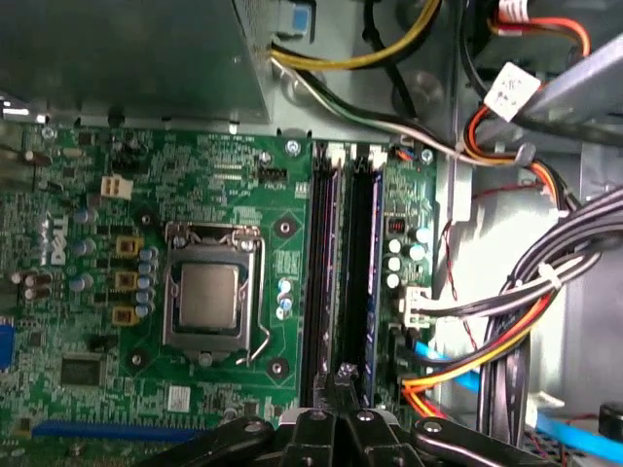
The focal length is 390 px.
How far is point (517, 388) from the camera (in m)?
0.151
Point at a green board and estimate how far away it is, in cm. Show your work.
Location: (191, 177)
Edge pixels: (155, 131), (155, 425)
Span in the image = 425 - 131 = 294 px
Actual span ≈ 15.8 cm
Distance from the camera = focal length * actual span / span in the image = 390 * 15.8 / 294 = 21.0 cm
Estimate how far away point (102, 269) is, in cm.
20.6
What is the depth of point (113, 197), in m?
0.197
